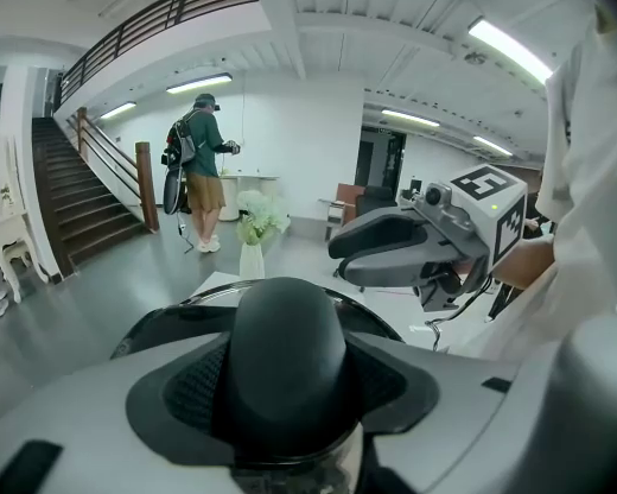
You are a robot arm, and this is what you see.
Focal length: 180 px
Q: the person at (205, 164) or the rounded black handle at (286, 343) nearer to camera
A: the rounded black handle
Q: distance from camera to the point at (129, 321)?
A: 2.8 ft
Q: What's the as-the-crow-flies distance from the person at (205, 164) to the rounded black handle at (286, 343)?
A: 6.0 ft
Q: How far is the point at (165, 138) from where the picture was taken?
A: 8.6 ft
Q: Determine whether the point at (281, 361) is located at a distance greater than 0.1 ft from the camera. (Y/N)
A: Y
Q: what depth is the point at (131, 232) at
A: 5.9 ft
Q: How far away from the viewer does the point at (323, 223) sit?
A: 10.2 ft
